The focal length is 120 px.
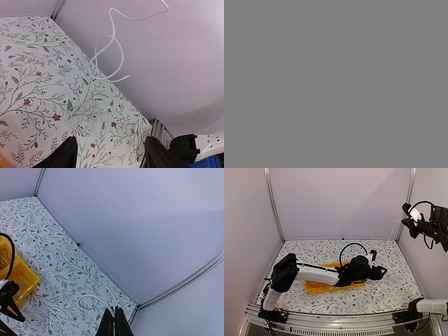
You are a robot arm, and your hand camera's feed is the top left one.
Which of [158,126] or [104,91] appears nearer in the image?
[104,91]

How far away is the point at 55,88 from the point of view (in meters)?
0.284

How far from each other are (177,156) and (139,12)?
0.468 metres

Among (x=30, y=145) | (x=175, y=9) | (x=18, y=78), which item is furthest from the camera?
(x=175, y=9)

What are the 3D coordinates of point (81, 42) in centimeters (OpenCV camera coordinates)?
(-13.6, -18.6, 52.6)

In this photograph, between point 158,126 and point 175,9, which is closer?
point 175,9

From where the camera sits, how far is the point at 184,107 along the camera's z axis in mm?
420

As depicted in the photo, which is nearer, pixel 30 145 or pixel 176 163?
pixel 176 163

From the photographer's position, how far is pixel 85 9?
46.1 cm

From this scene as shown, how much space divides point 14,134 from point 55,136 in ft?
0.279

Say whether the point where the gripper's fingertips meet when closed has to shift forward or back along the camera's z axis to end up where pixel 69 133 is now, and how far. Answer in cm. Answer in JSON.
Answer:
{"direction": "forward", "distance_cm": 14.0}

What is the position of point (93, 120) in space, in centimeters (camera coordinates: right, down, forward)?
(-4.5, 9.9, 29.5)

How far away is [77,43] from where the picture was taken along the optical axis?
0.538 meters

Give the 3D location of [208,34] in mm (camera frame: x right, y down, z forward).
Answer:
(338, -166, 295)

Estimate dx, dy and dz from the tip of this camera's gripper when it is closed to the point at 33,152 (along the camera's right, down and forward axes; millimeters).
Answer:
(-142, 76, 66)

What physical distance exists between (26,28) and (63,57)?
0.643ft

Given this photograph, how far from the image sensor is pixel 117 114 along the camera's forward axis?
0.364 m

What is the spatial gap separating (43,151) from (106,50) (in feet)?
1.394

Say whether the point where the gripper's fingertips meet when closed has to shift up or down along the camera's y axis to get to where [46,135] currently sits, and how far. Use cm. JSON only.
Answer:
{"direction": "down", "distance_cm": 5.4}

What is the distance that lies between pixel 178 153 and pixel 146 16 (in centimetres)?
43.9

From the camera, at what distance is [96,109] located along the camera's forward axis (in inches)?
12.87

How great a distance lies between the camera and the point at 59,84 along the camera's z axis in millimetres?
301

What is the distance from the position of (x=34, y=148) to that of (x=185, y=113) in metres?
0.526

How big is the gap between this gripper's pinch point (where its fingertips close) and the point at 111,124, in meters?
0.240

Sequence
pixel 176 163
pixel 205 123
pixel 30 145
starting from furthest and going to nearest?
pixel 205 123
pixel 30 145
pixel 176 163

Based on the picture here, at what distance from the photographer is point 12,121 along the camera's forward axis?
0.167 m

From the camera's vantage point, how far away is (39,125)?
7.96 inches
